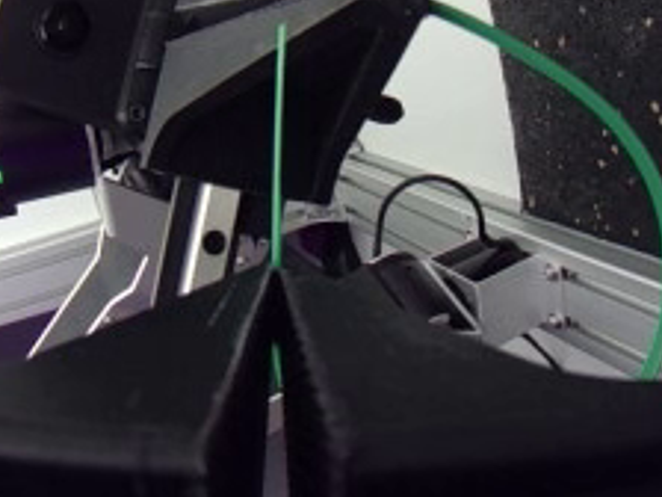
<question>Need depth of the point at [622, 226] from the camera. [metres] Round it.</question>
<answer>0.41 m</answer>
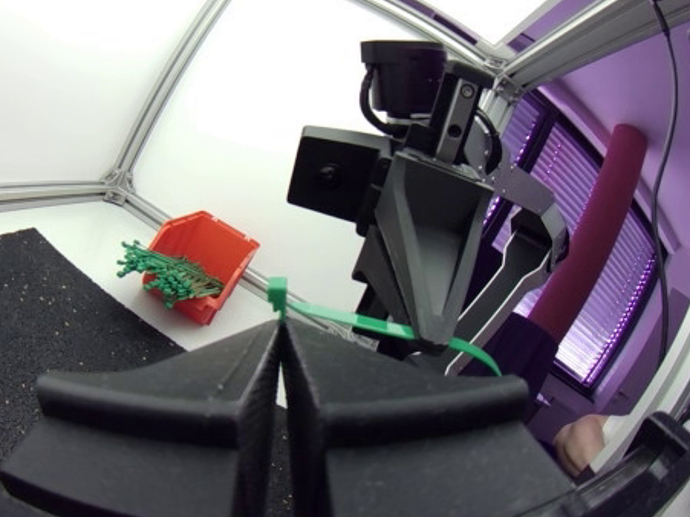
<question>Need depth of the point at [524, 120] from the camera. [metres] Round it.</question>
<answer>2.36 m</answer>
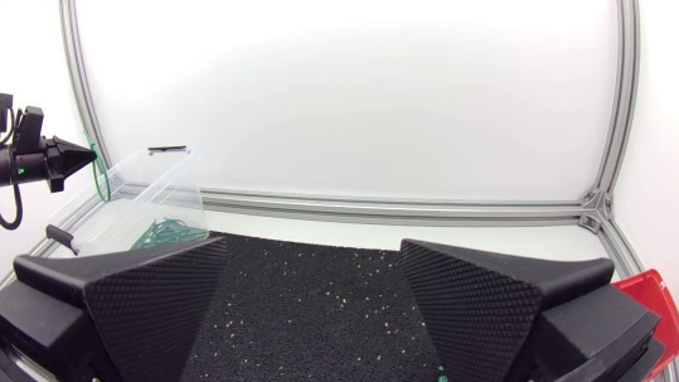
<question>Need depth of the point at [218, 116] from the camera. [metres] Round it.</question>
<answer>0.54 m</answer>
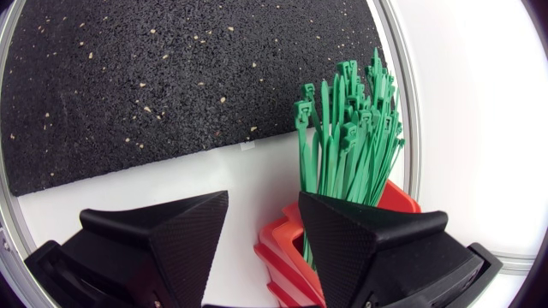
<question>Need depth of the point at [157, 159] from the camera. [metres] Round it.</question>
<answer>0.14 m</answer>
